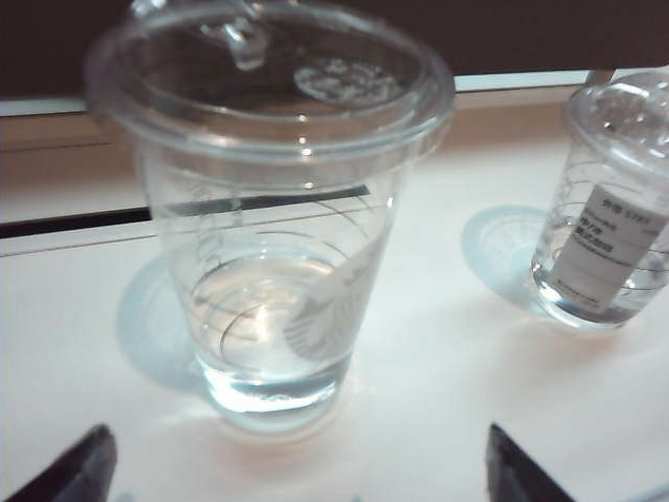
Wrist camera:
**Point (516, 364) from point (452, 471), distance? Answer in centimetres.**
I get 7.0 centimetres.

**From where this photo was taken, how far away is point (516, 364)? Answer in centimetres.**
Depth: 23.9 centimetres.

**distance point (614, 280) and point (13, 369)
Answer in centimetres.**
That's roughly 28.2 centimetres.

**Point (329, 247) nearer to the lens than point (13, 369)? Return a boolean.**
False

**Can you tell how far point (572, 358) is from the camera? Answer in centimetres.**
The camera is 24.5 centimetres from point (572, 358).

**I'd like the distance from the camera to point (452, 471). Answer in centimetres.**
Estimated at 19.6 centimetres.

